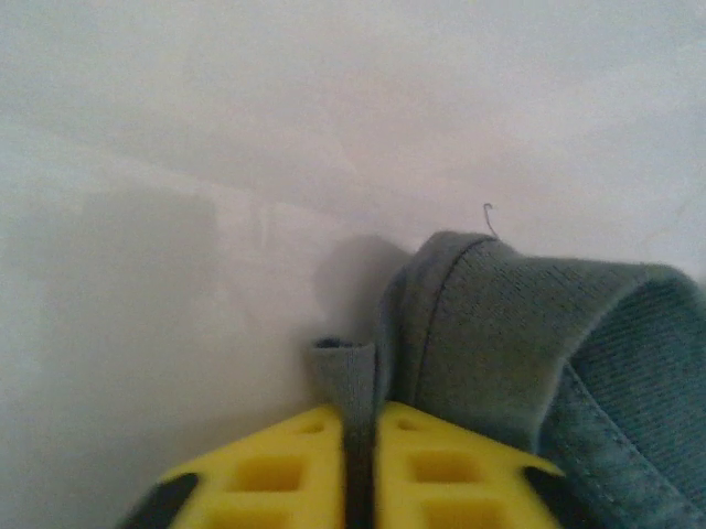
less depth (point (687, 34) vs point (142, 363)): Point (142, 363).
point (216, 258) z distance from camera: 81 millimetres.
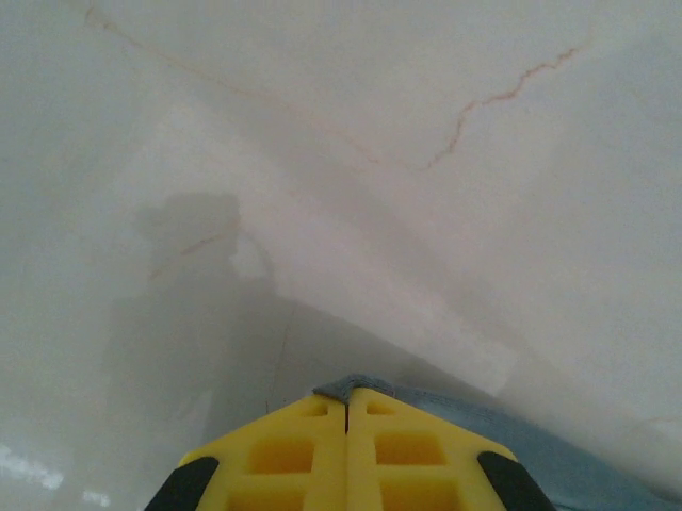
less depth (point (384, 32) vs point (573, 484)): Point (384, 32).
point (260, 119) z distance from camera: 144 millimetres.
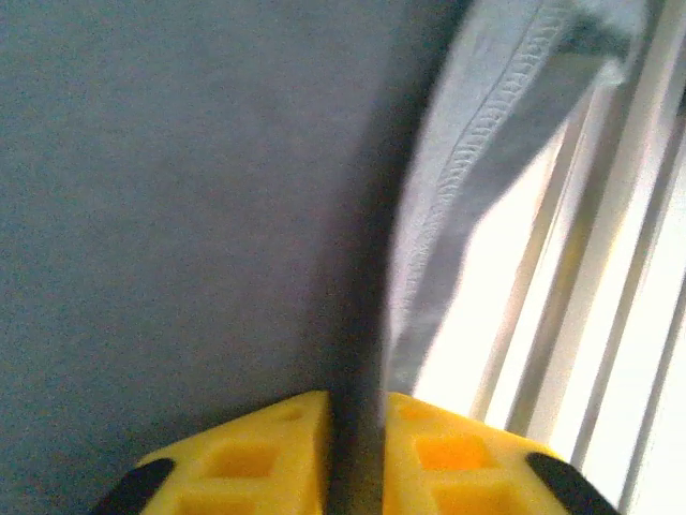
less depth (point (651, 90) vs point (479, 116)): Point (479, 116).
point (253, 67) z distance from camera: 81 millimetres.
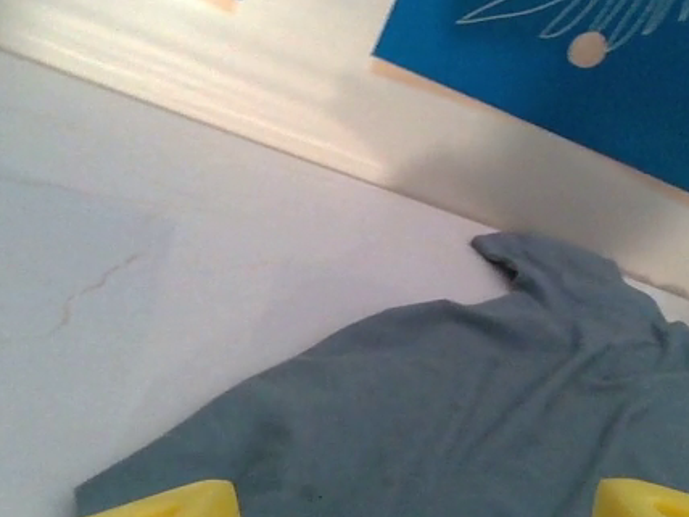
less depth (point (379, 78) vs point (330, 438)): Point (330, 438).
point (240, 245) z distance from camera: 512 millimetres.
